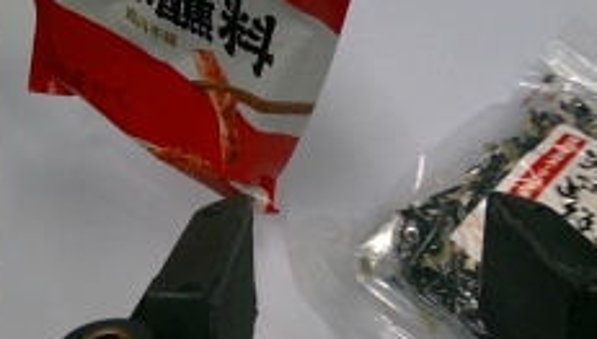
Q1. How far does the point at [117, 19] lie from the point of view of this shot? Answer in a sentence.
A1. The point at [117, 19] appears at a camera distance of 21.8 cm.

Q2. please estimate depth for the point at [342, 221]
Answer in a sentence.
A2. The depth at the point at [342, 221] is 29.1 cm.

Q3. Need to know the nearer one: the point at [298, 40] or the point at [440, 247]. Answer in a sentence.
A3. Depth-wise, of the point at [298, 40] and the point at [440, 247], the nearer is the point at [298, 40].

